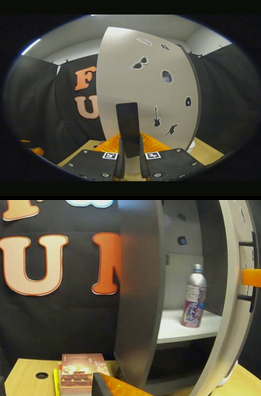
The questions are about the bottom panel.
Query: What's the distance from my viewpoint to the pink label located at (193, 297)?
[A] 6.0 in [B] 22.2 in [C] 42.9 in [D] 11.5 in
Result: B
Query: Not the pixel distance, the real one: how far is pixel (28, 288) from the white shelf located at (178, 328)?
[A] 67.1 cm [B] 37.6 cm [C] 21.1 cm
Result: A
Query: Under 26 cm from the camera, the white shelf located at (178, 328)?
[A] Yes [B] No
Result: B
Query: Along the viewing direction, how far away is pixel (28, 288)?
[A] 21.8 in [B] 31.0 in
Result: B
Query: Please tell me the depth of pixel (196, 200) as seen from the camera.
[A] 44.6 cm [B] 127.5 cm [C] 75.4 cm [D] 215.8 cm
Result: C
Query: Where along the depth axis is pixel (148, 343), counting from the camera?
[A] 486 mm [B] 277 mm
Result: A
